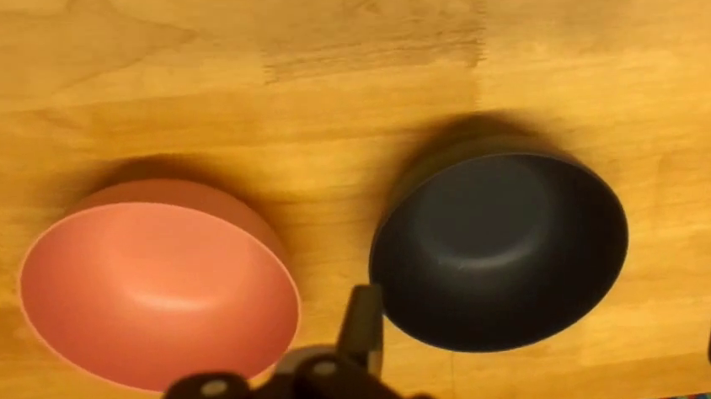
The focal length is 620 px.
Guess how far point (695, 87) is from the lens. Use meters. Round it. Tell me briefly.

Point (695, 87) sits about 0.40 m away.

quick q: point (622, 155) farther from cam than point (710, 358)?

Yep.

Need the camera-distance difference: point (121, 283) minus point (125, 138). Use meters. Round it. Tell me briefly.

My estimate is 0.07 m.

Not the pixel distance, the real one: how far is point (614, 217) from point (710, 358) (meters)? Round it. Tell me briefly.

I get 0.25 m.

Report the depth value at point (520, 259). Use meters. Round it. Tell me briefly.

0.47 m, roughly.

What is the true 3D distance from point (121, 283) to point (695, 87) (meters)? Round it. Tell me briefly.

About 0.43 m.

does the camera sit more than 0.8 m from point (614, 217)

Nope.

